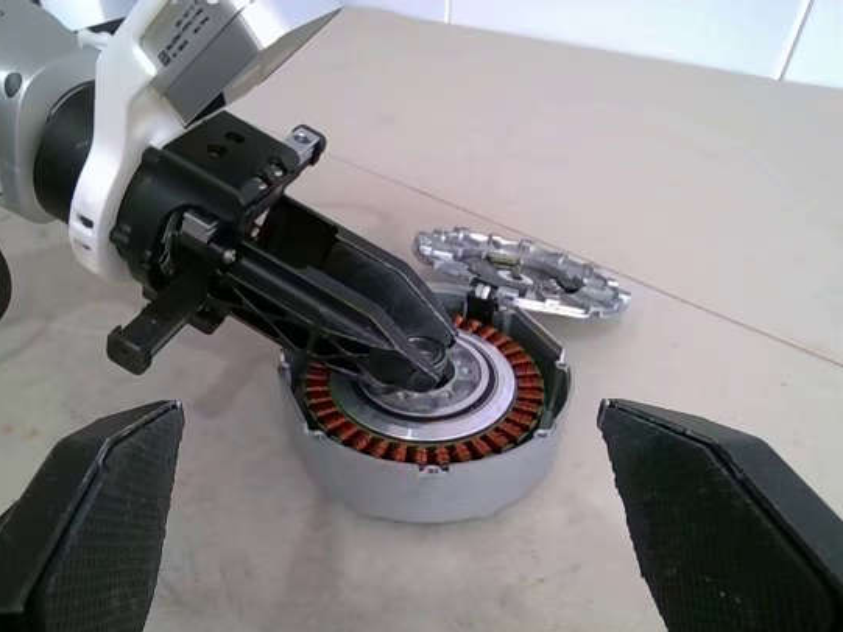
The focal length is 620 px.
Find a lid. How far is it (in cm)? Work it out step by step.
Location: (519, 273)
Edge pixels: (412, 249), (630, 297)
Span in the image = sqrt((630 - 412)**2 + (297 - 249)**2) = 223 px
Physical span ~ 9.1 cm
Distance = focal length * physical span / span in the image = 620 * 9.1 / 223 = 25.3 cm
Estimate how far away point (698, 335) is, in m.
0.239
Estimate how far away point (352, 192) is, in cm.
36.2
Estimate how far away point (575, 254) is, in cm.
29.2
